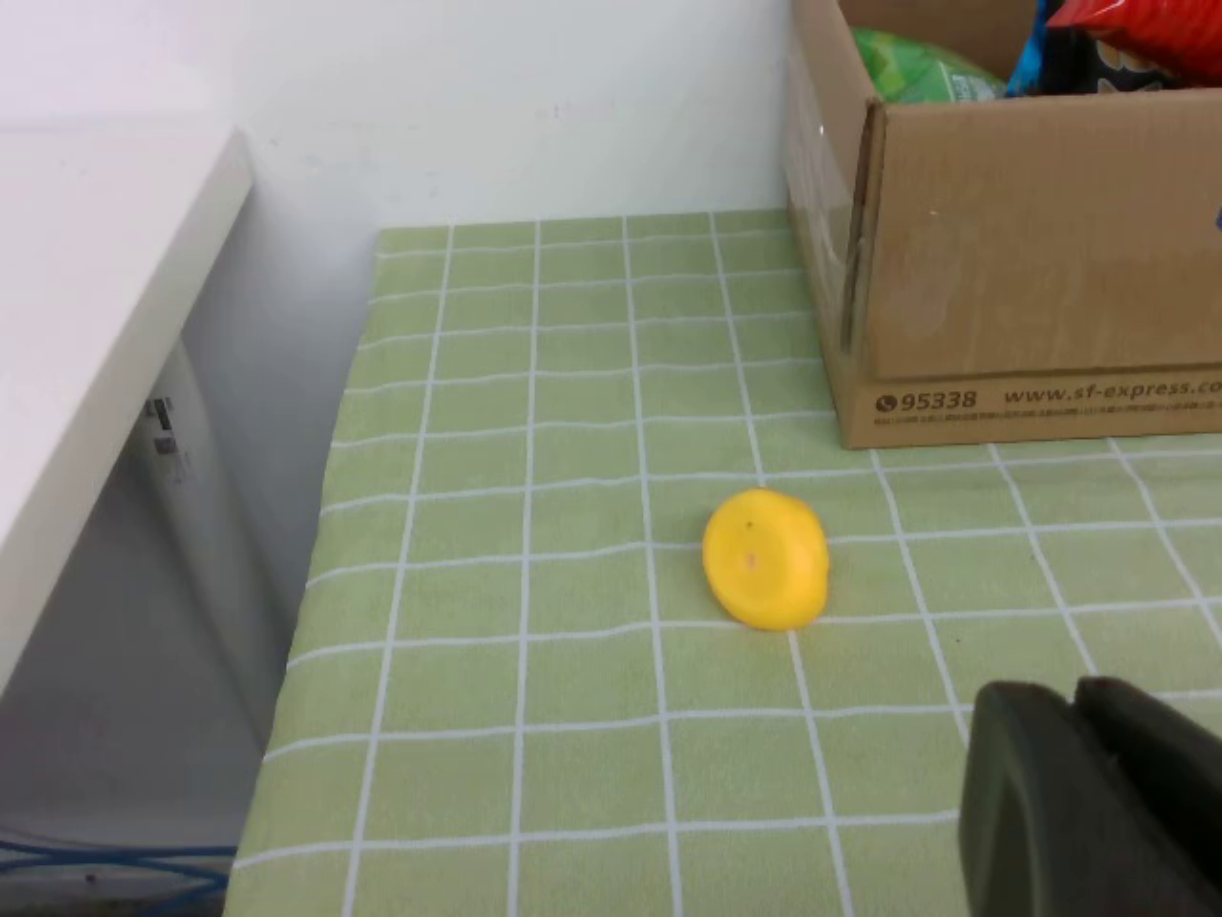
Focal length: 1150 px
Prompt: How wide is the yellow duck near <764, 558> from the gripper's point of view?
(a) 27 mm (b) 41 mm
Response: (b) 41 mm

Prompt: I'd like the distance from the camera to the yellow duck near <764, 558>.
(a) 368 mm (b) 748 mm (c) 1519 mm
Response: (a) 368 mm

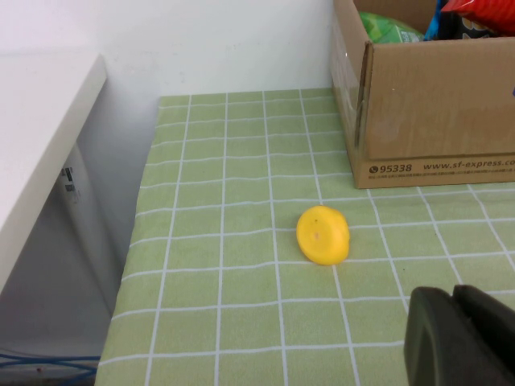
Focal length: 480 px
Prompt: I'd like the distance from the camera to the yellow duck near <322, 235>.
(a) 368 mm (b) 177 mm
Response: (a) 368 mm

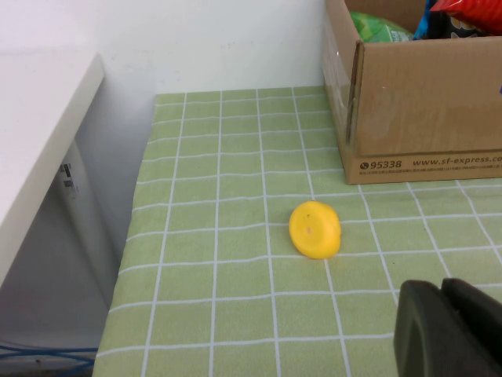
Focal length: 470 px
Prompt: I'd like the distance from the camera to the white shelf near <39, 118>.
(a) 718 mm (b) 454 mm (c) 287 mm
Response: (b) 454 mm

